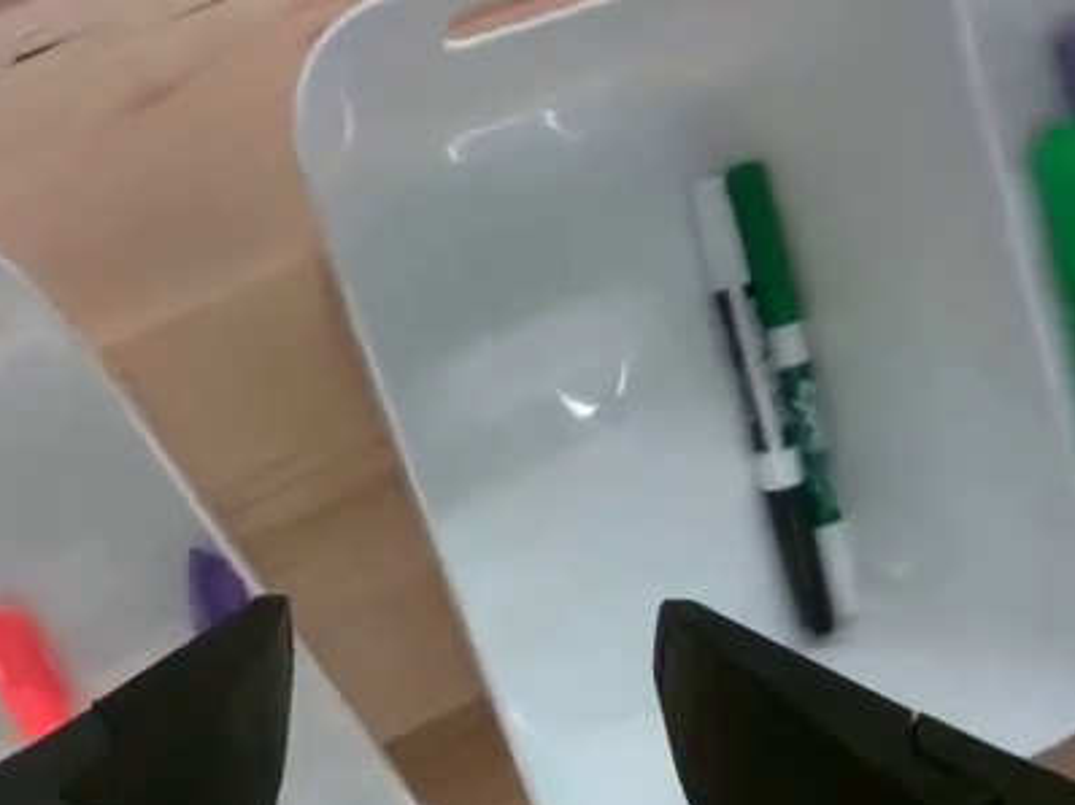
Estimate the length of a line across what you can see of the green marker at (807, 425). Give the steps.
True size ≈ 13.4 cm
Edge pixels: (745, 166), (853, 615)
Apparent size = sqrt((853 - 745)^2 + (615 - 166)^2) = 462 px
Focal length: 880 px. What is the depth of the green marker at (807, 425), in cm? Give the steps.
Depth = focal length * true size / apparent size = 880 * 13.4 / 462 = 25.5 cm
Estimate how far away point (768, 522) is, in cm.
26.2
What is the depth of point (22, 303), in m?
0.224
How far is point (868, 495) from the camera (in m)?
0.251
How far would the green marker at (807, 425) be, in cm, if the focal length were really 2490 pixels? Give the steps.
Depth = focal length * true size / apparent size = 2490 * 13.4 / 462 = 72.2 cm
